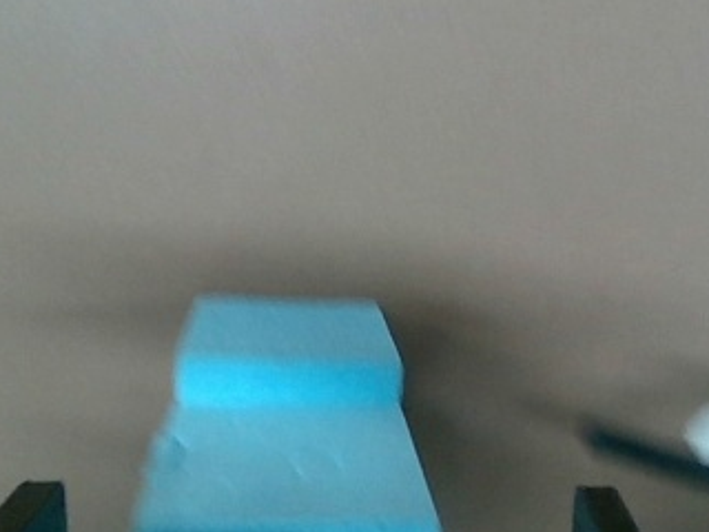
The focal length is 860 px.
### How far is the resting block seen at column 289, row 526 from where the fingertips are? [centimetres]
1.4

